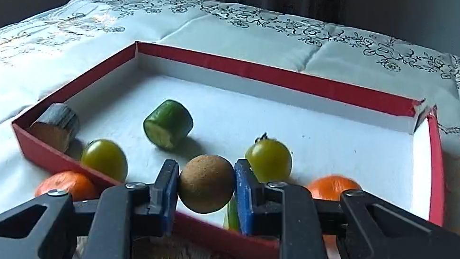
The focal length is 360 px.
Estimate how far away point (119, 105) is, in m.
0.344
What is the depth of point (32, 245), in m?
0.061
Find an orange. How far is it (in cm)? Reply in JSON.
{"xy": [73, 182], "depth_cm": 20.6}
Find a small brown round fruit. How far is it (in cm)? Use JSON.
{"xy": [207, 178], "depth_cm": 12.2}
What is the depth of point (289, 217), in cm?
7.8
